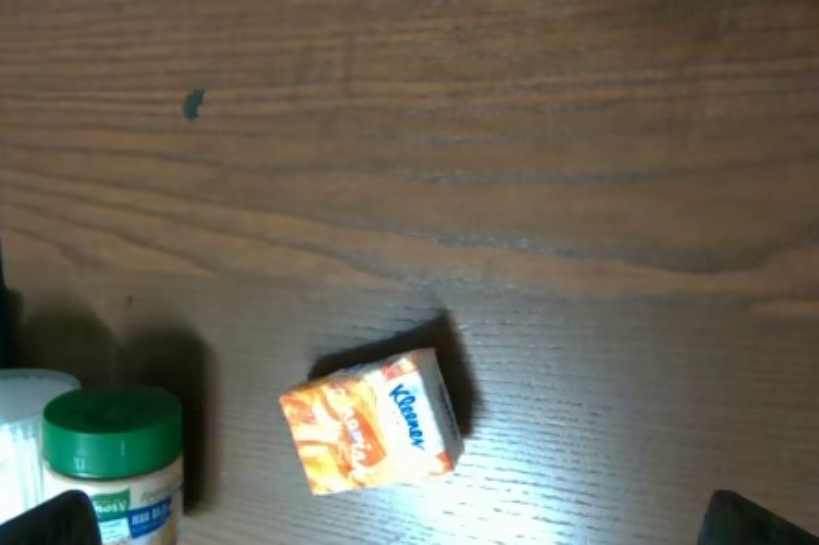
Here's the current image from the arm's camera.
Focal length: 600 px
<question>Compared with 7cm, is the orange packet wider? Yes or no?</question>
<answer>No.</answer>
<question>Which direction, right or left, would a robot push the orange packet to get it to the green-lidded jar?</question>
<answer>Left.</answer>
